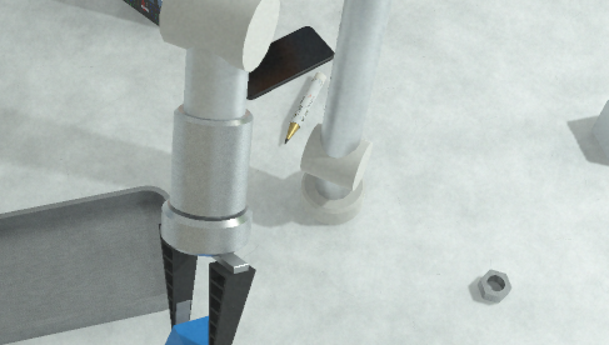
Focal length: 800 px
By my estimate, the marker at column 305, row 105 is 1.084m from the camera.
Behind the point at column 355, row 20, at a greater camera distance, sits the phone at column 288, row 60, by 0.354m.
Relative to the camera, the point at column 105, row 281 sits at a depth of 0.950m.
From the camera, the point at column 330, row 34 is more distant than the point at column 159, row 203 by 0.165m.
Of the point at column 205, row 49 and the point at column 141, row 1, the one with the larger depth is the point at column 141, row 1.
